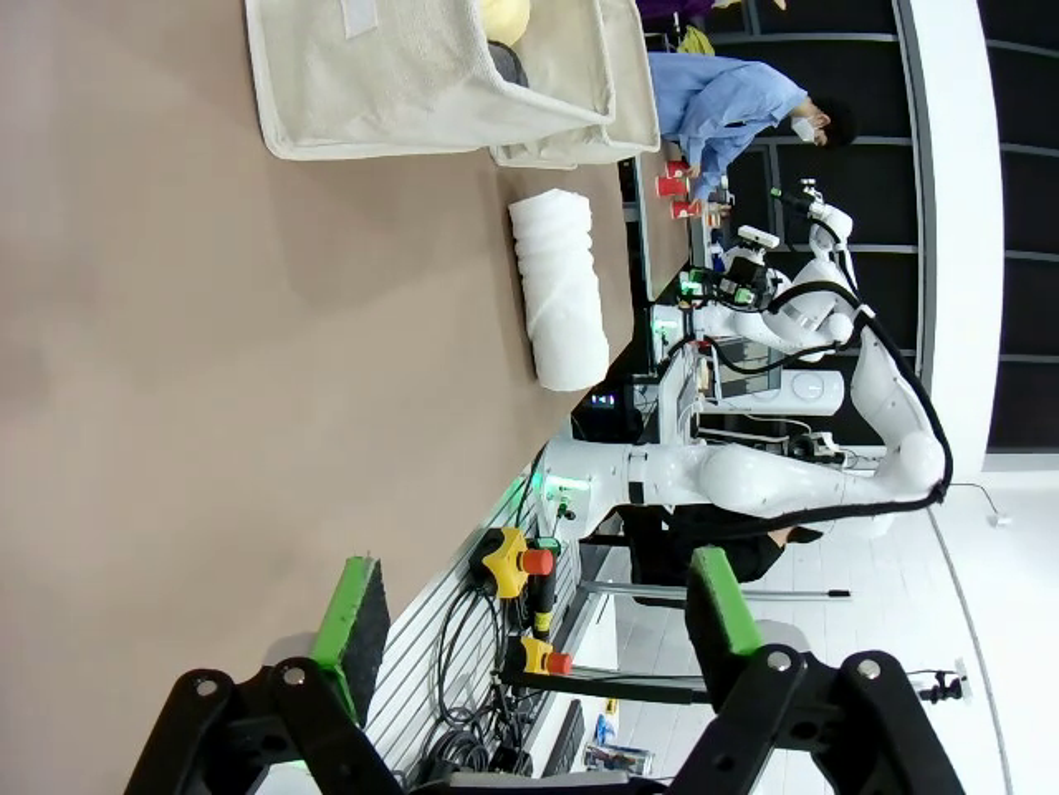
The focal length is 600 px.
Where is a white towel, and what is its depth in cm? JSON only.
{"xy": [553, 289], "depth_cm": 59.4}
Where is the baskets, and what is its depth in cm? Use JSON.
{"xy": [422, 73], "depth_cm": 25.1}
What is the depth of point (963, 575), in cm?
273.5
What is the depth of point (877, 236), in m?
3.59
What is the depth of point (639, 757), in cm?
122.0
